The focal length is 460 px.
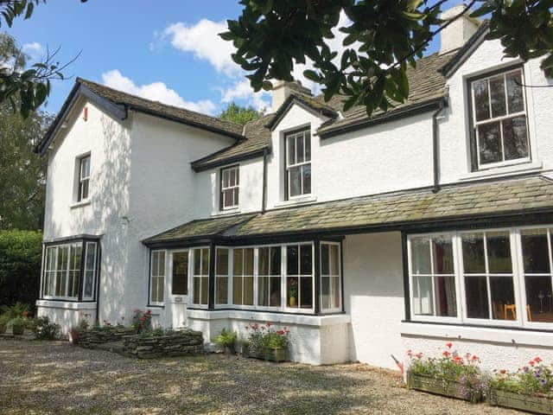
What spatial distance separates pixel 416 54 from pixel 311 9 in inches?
43.3

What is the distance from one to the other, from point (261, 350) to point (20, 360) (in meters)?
5.59

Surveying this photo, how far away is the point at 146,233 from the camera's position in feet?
47.5

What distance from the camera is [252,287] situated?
1207cm

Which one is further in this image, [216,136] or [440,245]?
[216,136]

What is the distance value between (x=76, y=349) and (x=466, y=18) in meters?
13.3

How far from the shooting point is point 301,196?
40.4 ft

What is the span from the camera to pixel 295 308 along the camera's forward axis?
426 inches

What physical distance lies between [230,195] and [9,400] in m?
8.71

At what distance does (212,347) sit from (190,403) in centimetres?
480

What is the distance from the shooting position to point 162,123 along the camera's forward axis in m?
15.3

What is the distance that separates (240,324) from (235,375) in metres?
2.97

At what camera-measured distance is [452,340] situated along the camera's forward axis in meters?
7.84

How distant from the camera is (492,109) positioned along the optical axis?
8.85 metres

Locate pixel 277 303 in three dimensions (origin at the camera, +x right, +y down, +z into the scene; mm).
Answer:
(32, 2366, 11375)

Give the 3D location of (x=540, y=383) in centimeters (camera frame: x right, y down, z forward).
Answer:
(366, 244, 642)

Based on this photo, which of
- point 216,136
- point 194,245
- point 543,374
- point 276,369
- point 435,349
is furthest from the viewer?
point 216,136

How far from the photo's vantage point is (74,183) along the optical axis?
16641mm

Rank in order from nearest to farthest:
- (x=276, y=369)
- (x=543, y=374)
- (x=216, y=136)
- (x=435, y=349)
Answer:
(x=543, y=374)
(x=435, y=349)
(x=276, y=369)
(x=216, y=136)

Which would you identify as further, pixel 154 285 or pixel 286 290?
pixel 154 285

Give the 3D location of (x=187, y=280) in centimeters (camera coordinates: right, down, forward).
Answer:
(-252, 208, 1319)

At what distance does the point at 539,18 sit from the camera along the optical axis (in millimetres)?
3260

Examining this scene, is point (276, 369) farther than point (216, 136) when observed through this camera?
No
